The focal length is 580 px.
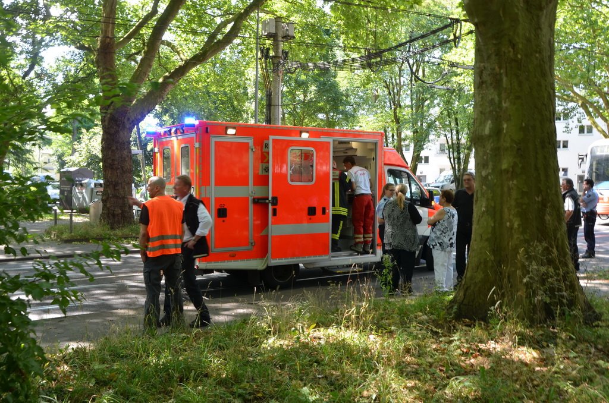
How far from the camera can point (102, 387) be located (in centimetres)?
422

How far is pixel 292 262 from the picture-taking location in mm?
9508

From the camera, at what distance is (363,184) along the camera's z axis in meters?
10.5

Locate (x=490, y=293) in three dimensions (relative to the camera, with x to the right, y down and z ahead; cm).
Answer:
(188, 93, 583)

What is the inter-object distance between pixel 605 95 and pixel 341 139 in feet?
77.7

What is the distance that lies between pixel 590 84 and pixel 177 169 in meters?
24.0

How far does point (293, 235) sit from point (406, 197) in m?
2.64

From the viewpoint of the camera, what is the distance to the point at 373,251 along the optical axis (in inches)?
417

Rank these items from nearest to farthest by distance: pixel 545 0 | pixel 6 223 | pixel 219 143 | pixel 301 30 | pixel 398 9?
pixel 6 223 → pixel 545 0 → pixel 219 143 → pixel 398 9 → pixel 301 30

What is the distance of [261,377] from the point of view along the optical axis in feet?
14.9

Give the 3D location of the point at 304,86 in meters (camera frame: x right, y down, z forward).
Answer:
(-0.02, -6.75, 33.78)

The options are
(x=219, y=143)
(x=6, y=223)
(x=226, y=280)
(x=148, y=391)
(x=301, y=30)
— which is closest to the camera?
(x=6, y=223)

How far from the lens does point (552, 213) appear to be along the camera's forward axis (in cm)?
585

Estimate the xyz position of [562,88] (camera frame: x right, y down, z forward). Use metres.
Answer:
(13.39, -5.87, 29.84)

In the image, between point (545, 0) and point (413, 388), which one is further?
point (545, 0)

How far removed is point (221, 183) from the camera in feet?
29.1

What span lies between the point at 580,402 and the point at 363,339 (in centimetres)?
194

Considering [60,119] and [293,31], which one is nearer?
[60,119]

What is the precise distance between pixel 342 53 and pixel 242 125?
956 inches

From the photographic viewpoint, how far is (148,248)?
631cm

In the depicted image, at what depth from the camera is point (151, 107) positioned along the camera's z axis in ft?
58.1

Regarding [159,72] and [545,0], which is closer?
[545,0]

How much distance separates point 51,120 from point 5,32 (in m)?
0.62
